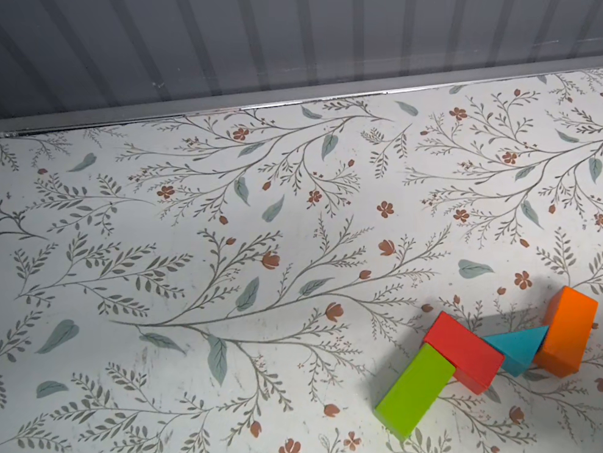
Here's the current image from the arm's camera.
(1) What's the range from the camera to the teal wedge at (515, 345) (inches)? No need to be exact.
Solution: 11 in.
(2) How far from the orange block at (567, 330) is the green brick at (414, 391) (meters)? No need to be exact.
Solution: 0.13 m.
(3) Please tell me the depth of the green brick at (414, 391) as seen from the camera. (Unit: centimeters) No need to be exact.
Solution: 28 cm.
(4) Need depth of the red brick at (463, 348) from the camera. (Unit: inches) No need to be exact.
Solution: 11 in.
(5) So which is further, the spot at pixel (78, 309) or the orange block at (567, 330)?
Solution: The spot at pixel (78, 309).
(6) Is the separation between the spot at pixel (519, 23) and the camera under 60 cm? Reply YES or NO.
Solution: YES.
